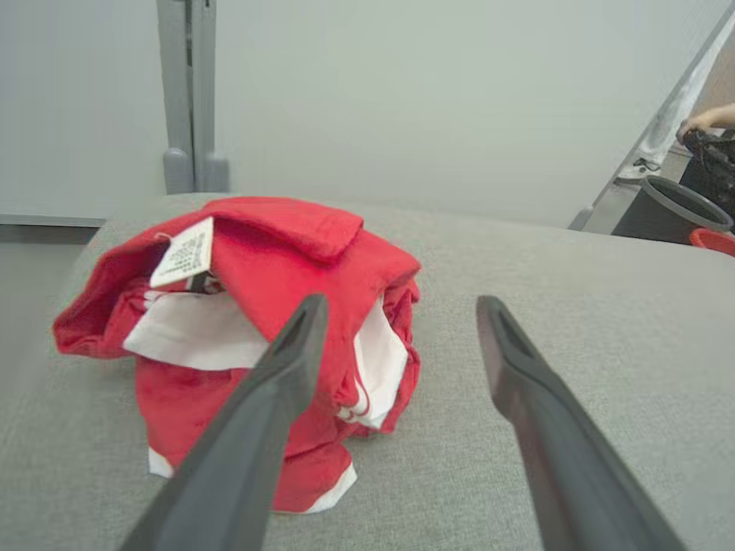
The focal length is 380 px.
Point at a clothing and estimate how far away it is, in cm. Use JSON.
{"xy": [294, 249], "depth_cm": 18.3}
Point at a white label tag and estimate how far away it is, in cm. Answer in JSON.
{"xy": [185, 261], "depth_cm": 15.8}
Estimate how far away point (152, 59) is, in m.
0.557
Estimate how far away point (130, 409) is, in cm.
21.7
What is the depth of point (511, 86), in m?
0.730
